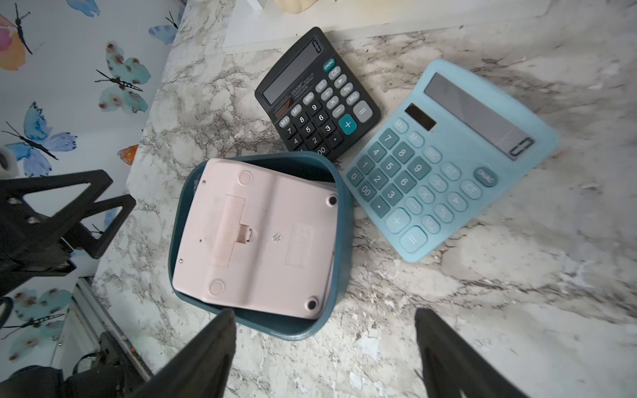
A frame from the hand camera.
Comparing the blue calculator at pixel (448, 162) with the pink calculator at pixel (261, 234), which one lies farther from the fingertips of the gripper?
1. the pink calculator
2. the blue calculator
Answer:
2
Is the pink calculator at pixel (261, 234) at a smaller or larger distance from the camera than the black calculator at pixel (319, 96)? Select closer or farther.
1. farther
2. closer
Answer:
2
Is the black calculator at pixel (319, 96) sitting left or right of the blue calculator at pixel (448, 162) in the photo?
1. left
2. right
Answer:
1
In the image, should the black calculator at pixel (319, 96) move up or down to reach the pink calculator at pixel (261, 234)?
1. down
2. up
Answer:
1
